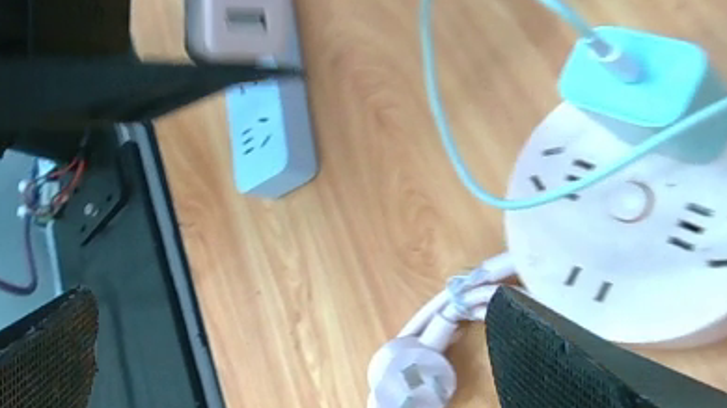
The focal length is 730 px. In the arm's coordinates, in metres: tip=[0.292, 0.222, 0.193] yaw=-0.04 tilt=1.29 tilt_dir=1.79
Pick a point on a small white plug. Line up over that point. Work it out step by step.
Small white plug: pixel (412, 379)
Where the gripper would land: (615, 376)
Gap right in the picture ≈ -0.074 m
Gap up in the picture ≈ 0.002 m
Picture right, in the arm's axes = (cos(yaw), sin(yaw)) = (cos(-0.04), sin(-0.04)) = (0.999, -0.040)
Picture up, in the arm's axes = (-sin(yaw), cos(yaw)) = (0.040, 0.999)
Move = gap right * picture right + gap up * picture up = -0.074 * (0.999, -0.040) + 0.002 * (0.040, 0.999) = (-0.074, 0.005) m
Target = tip + move = (0.292, 0.222) + (-0.074, 0.005) = (0.218, 0.227) m
Distance to move = sqrt((-0.074)^2 + 0.005^2) = 0.074 m
Lined up before moving (within 0.02 m)? 0.074 >= 0.02, so no
